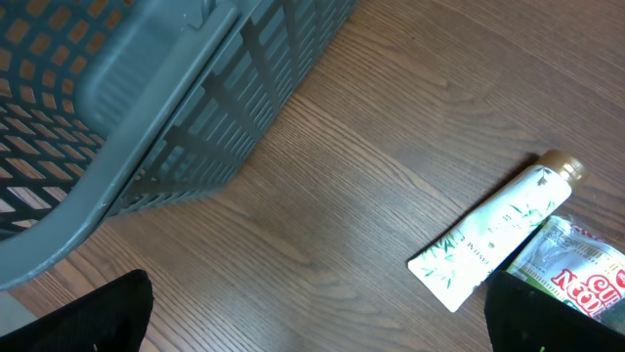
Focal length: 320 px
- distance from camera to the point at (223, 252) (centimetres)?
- 40.0 cm
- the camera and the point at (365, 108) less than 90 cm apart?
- Yes
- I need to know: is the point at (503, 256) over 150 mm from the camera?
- Yes
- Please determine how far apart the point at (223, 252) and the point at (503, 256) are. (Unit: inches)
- 13.0 in
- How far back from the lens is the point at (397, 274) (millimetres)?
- 384 mm
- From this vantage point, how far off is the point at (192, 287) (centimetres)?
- 39.8 cm
